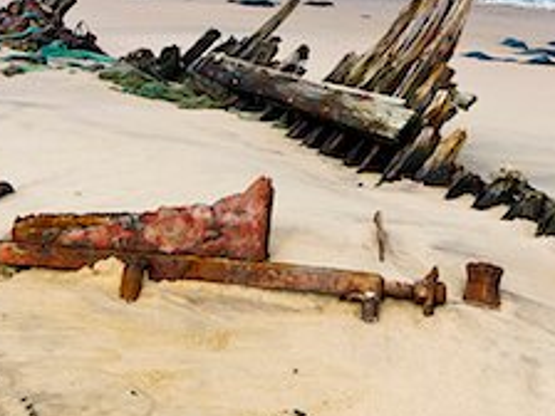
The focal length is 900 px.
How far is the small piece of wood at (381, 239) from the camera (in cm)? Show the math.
Opposite edges: (377, 210), (384, 261)
Real span ≈ 21.7 cm
Span in pixels = √((384 − 377)² + (261 − 210)²) = 51 px
Distance = focal length × real span / span in pixels = 900 × 21.7 / 51 = 382.9 cm
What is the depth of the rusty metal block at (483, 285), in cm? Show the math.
Opposite edges: (483, 261), (483, 307)
Real span ≈ 16.9 cm
Span in pixels = 307 − 261 = 46 px
Distance = focal length × real span / span in pixels = 900 × 16.9 / 46 = 330.7 cm
